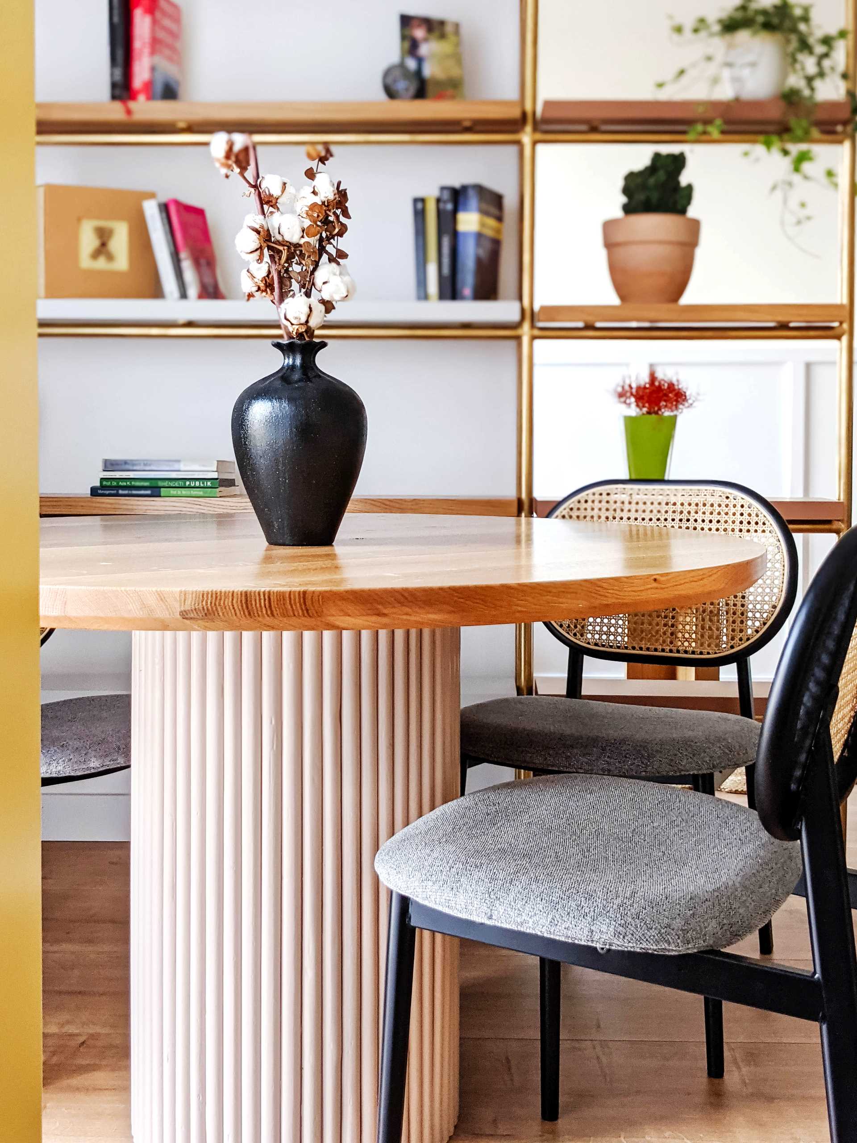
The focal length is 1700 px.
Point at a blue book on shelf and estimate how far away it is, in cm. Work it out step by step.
Pixel: (478, 243)
Edges: (476, 300), (479, 184)
Span in the image = √((479 − 476)² + (300 − 184)²) = 116 px
Physical span ≈ 24.0 cm
Depth = focal length × physical span / span in the image = 1700 × 24.0 / 116 = 351.7 cm
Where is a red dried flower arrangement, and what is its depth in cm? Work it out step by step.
Pixel: (654, 396)
Edges: (615, 391), (695, 400)
Span in the image = √((695 − 615)² + (400 − 391)²) = 81 px
Physical span ≈ 16.5 cm
Depth = focal length × physical span / span in the image = 1700 × 16.5 / 81 = 346.3 cm
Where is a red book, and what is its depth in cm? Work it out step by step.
Pixel: (193, 249)
Edges: (177, 199), (207, 296)
Span in the image = √((207 − 177)² + (296 − 199)²) = 102 px
Physical span ≈ 21.4 cm
Depth = focal length × physical span / span in the image = 1700 × 21.4 / 102 = 356.7 cm
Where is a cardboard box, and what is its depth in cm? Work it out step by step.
Pixel: (94, 244)
Edges: (38, 200), (159, 292)
Span in the image = √((159 − 38)² + (292 − 200)²) = 152 px
Physical span ≈ 31.7 cm
Depth = focal length × physical span / span in the image = 1700 × 31.7 / 152 = 354.5 cm
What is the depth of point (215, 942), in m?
2.295
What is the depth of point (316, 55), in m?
3.690
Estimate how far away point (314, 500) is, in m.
2.376
